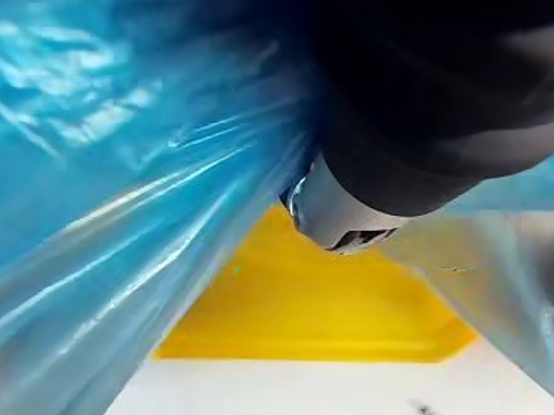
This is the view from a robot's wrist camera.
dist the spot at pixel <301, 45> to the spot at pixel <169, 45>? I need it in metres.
0.022 metres
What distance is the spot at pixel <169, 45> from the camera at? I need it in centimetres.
7.8 centimetres
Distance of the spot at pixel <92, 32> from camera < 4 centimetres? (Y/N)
N
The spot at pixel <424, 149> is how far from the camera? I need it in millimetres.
71 millimetres
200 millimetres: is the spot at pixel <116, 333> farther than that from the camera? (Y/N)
N
